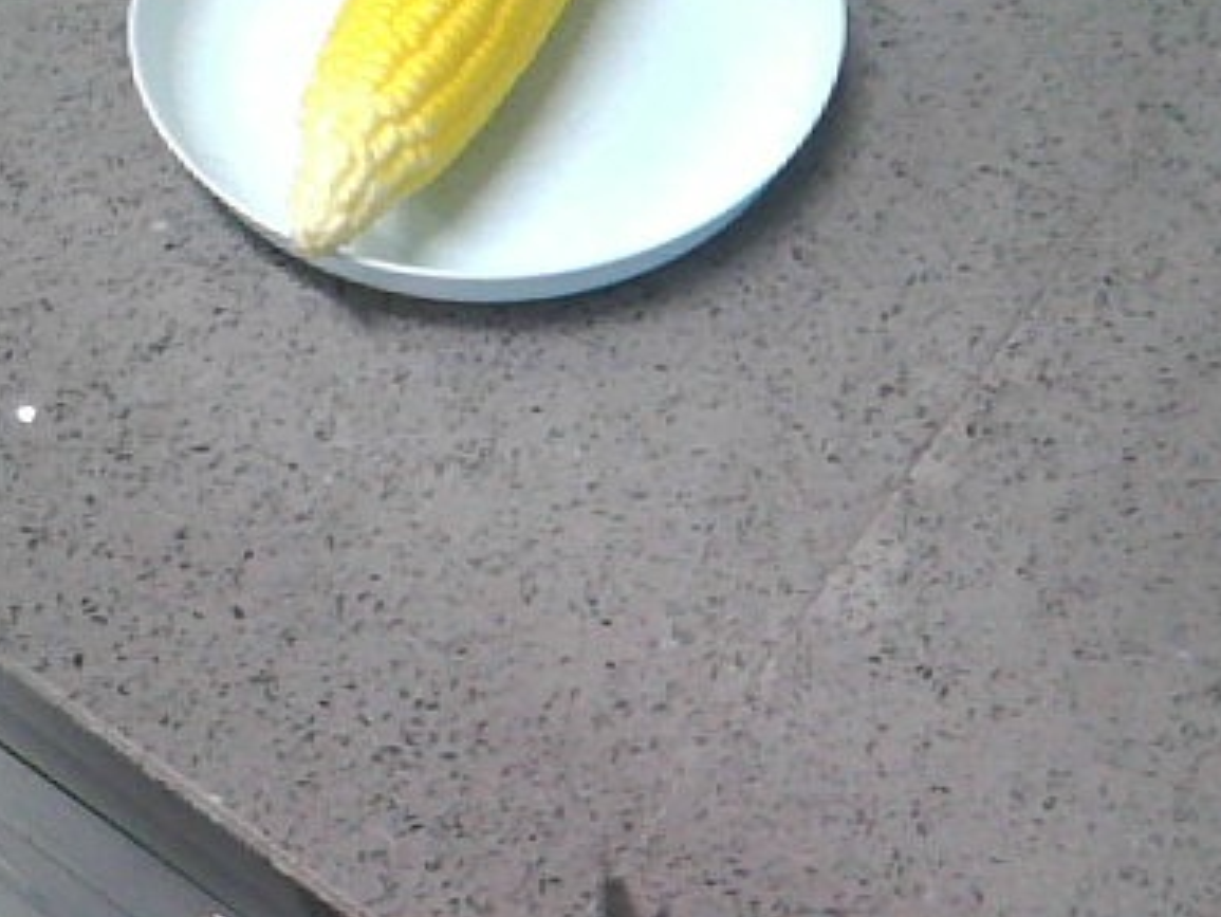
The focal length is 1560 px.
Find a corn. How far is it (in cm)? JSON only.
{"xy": [432, 30], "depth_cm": 36.7}
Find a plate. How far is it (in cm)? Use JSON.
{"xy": [689, 112], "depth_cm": 41.6}
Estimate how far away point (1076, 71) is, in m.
0.429
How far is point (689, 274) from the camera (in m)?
0.393
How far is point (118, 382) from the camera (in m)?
0.373
